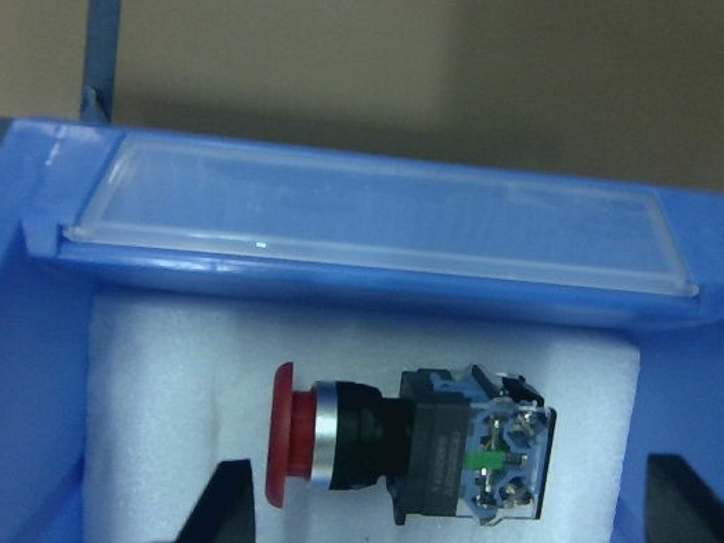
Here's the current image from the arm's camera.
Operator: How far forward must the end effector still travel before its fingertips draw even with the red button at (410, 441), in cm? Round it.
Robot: 2
